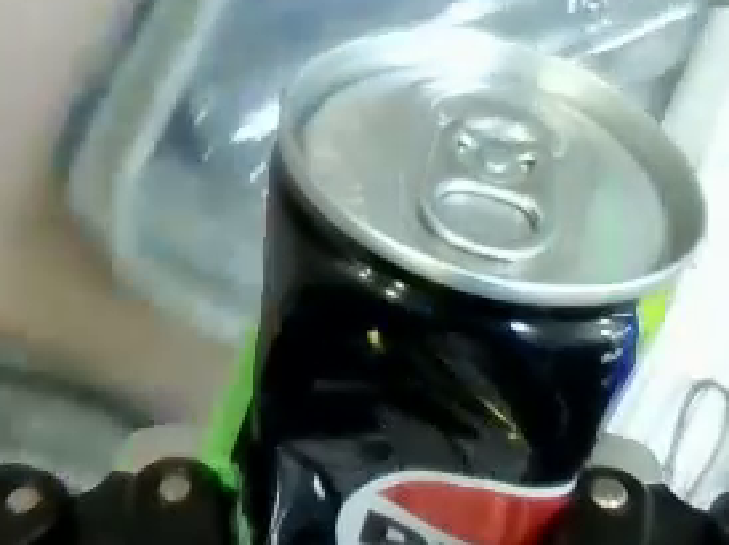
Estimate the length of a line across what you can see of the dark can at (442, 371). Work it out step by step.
Physical size: about 4.1 cm
Edges: (257, 348), (616, 393)
Apparent size = sqrt((616 - 257)^2 + (393 - 348)^2) = 362 px
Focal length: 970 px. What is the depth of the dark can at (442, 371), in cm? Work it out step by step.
Distance from the camera = focal length * physical size / apparent size = 970 * 4.1 / 362 = 11.0 cm
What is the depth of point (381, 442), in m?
0.11
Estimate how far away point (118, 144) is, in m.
0.28
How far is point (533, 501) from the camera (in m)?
0.11
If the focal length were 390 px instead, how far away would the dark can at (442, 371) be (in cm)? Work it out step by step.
Distance from the camera = focal length * physical size / apparent size = 390 * 4.1 / 362 = 4.4 cm
